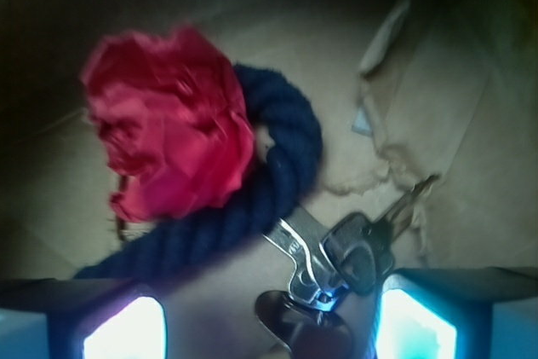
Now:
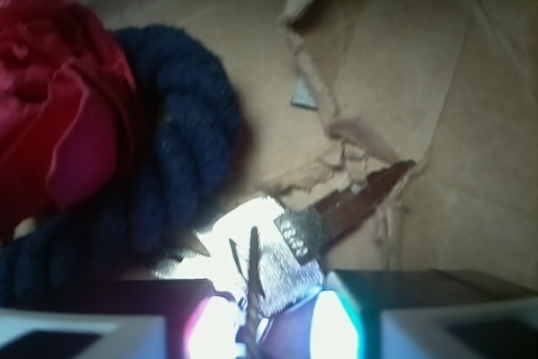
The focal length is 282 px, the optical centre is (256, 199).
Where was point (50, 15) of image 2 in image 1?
[206, 65]
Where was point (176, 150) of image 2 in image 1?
[286, 166]
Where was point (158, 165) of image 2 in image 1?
[273, 176]
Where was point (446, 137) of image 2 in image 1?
[462, 164]
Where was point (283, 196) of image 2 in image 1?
[343, 196]
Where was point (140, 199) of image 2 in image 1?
[261, 198]
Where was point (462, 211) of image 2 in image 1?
[469, 216]
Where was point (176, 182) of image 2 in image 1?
[285, 188]
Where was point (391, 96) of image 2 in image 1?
[426, 131]
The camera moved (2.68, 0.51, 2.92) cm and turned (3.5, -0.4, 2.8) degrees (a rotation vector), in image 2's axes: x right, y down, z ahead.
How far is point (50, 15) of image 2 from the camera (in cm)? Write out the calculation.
In image 1: (206, 65)
Lens distortion: too large to triangulate
Depth: about 5.2 cm
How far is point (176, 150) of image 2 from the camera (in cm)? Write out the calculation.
In image 1: (286, 166)
Lens distortion: small
Without the rotation = (286, 166) rotated by (-3.5, 0.4, -2.8) degrees = (287, 182)
Disparity in x = 287 - 176 = 111 px
Pixels from centre = 287 - 256 = 31 px
Depth = (focal length * move right - pixels from centre * move ahead) / disparity = (282 * 2.68 - 31 * 2.92) / 111 = (755.76 - 90.52) / 111 = 665.24 / 111 = 6.0 cm
